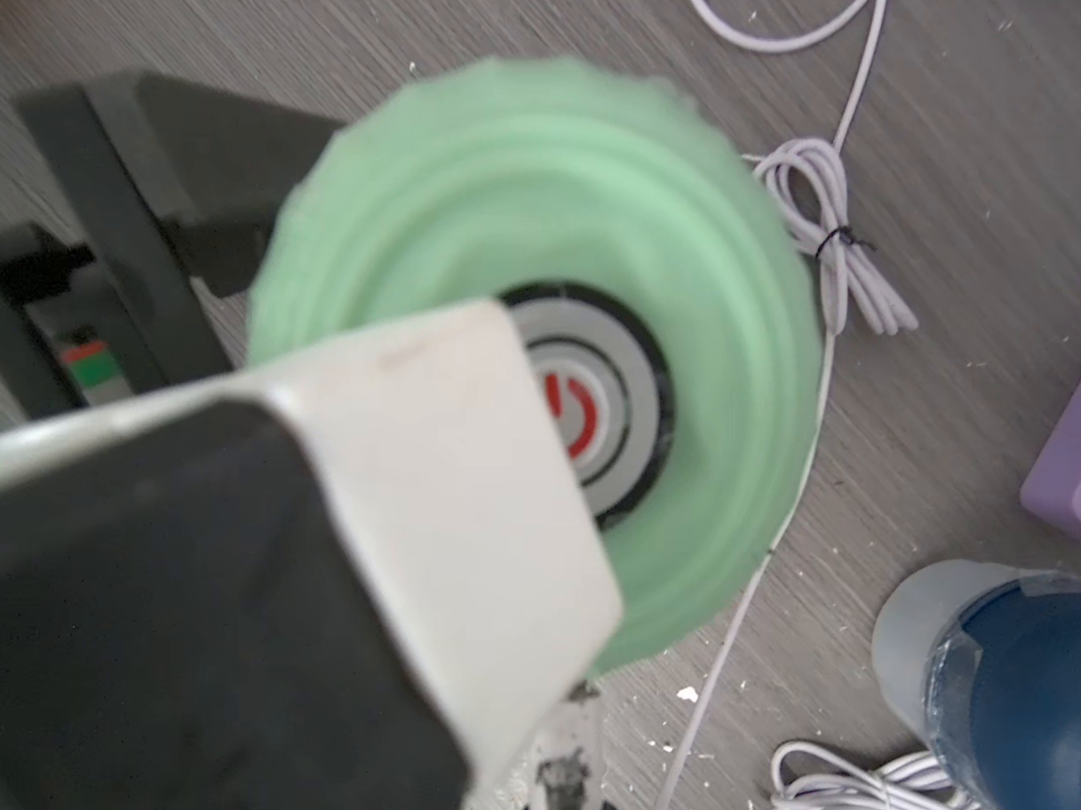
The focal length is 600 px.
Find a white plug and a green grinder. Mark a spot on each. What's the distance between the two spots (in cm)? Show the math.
White plug: at (567, 773), depth ≈ 8.1 cm
Green grinder: at (540, 195), depth ≈ 6.6 cm
Difference in the image plane ≈ 6.6 cm
Depth difference = 8.1 - 6.6 = 1.5 cm
Straight-line distance = √(difference in the image plane² + depth difference²) = √(6.6² + 1.5²) = 6.8 cm
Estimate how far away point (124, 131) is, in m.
0.084
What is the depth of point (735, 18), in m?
0.268
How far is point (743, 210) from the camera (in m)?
0.070
